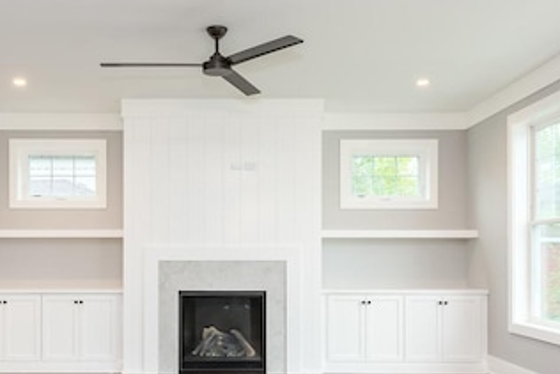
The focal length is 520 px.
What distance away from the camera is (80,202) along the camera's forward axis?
578 centimetres

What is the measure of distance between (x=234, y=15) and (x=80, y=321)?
3.46 m

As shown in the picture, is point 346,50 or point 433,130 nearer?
point 346,50

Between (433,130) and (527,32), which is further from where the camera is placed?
(433,130)

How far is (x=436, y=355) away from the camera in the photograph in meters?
5.50

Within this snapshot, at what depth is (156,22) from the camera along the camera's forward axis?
145 inches

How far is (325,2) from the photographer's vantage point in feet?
11.7

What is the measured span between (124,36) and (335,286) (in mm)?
3585

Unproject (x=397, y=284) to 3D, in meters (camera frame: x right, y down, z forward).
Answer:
(1.33, 1.14, 6.09)

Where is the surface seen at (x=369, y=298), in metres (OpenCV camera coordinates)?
(0.93, 1.20, 5.55)

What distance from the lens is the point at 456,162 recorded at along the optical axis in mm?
6277

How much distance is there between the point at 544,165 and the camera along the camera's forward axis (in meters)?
5.07

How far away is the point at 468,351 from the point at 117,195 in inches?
163

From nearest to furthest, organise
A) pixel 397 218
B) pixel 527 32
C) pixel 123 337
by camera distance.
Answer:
pixel 527 32 → pixel 123 337 → pixel 397 218

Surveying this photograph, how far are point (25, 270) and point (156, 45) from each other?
318 centimetres

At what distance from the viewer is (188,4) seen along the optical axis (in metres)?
3.48

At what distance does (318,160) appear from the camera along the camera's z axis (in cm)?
561

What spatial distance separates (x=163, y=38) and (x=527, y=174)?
11.7 feet

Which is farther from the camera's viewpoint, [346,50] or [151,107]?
[151,107]

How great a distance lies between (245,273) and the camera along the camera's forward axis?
537cm

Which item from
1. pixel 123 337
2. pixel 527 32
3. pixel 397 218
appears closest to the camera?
pixel 527 32

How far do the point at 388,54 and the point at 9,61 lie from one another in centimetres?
308

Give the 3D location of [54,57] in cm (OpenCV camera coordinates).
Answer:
(-182, -102, 423)
